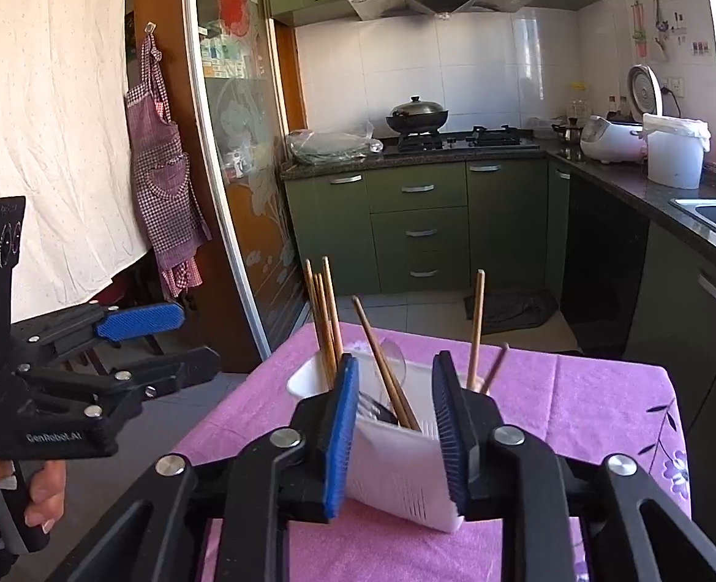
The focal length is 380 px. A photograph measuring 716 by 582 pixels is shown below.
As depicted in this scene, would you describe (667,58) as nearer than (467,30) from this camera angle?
Yes

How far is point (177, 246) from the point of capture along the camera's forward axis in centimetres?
131.3

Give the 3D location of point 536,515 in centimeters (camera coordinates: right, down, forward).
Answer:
(3.2, 4.3, 5.6)

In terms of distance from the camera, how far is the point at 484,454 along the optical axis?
0.079 m

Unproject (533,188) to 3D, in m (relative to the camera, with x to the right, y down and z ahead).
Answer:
(0.830, -0.486, 1.608)

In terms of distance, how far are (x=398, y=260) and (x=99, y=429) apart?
1838mm

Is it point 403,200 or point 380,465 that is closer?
point 380,465

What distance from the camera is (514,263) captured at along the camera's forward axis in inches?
71.59

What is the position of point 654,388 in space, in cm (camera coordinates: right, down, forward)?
(37.9, 13.2, 36.6)

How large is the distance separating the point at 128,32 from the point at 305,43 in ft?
3.766

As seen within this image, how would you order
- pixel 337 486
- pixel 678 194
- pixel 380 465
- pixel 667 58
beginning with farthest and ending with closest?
pixel 667 58 > pixel 678 194 > pixel 380 465 > pixel 337 486

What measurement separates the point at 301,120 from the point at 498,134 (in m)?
1.140

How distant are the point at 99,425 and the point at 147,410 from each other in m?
1.794

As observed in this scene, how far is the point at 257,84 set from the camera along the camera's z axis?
5.065 feet

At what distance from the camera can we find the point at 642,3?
38.04 inches

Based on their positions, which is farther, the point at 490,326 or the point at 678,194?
the point at 490,326

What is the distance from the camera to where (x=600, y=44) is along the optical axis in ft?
4.634

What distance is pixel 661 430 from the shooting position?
31.0 centimetres

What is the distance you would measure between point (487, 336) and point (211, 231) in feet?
4.239

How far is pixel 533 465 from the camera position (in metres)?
0.069

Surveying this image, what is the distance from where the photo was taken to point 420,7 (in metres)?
1.545

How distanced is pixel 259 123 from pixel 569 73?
1.812 metres

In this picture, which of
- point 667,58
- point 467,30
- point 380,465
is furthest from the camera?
point 467,30
